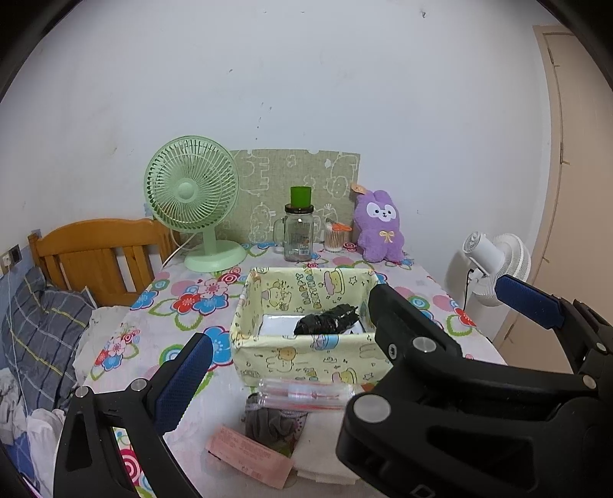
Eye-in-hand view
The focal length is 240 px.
From this vantage point, how far off is the cotton-swab pot located at (335, 238)? No need to be exact. Don't use digits.
Sixty-five centimetres.
I need to know if the purple plush rabbit located at (379, 225) is closer than 150 centimetres to the camera.
Yes.
How much distance lies between the green desk fan located at (193, 199) and the grey cloth located at (271, 421), point to point? No need to be exact. Don't use digits.
Forty-one centimetres.
How far away from the viewer does the grey cloth located at (271, 421) sit? No need to be exact. Don't use digits.
Twenty-one centimetres.
Give the depth of the spot at pixel (406, 86) relative to the camera. No need to be exact. Don't use digits.
Fifty-three centimetres.
Find the distance between the green desk fan located at (193, 199) and the camera. No need to be exact. Don't use digits.
Forty-two centimetres.
